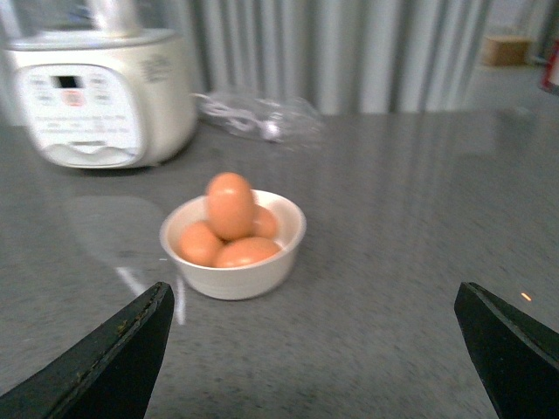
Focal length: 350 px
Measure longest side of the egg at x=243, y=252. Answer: Roughly 5.1 centimetres.
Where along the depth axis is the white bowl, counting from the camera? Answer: That's 26.9 centimetres.
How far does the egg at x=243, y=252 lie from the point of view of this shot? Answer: It's 27.5 centimetres away.
